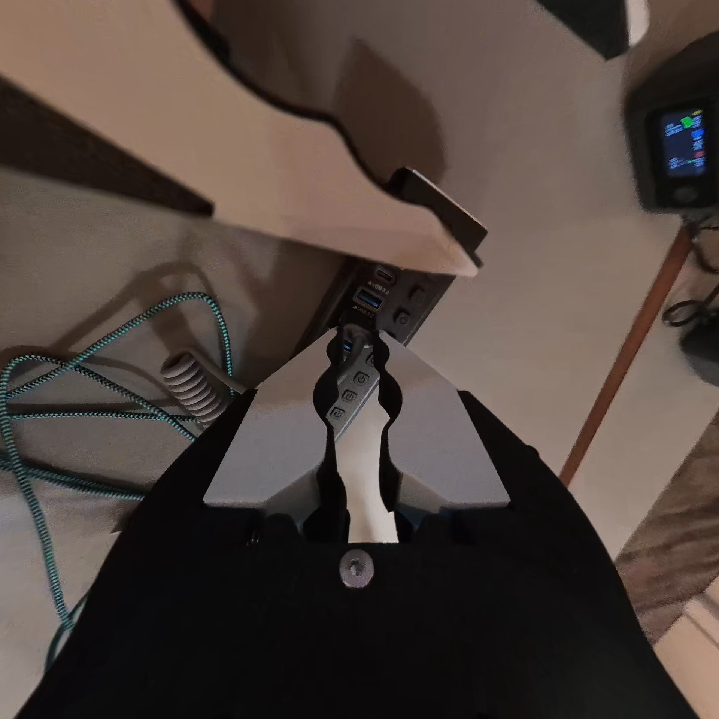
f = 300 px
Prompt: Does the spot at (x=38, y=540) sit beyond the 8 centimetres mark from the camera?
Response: Yep.

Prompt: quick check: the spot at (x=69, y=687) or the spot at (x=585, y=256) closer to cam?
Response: The spot at (x=69, y=687).

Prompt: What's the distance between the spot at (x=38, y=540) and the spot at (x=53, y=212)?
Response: 21.4 centimetres.

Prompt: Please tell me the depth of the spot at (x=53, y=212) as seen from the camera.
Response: 13.4 centimetres.

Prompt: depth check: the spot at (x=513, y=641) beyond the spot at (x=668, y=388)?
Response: Nope.

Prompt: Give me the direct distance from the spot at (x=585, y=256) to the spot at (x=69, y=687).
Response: 27.8 centimetres.

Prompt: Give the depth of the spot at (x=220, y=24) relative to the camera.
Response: 12.1 centimetres.

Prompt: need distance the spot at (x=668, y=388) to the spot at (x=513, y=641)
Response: 36.6 centimetres.

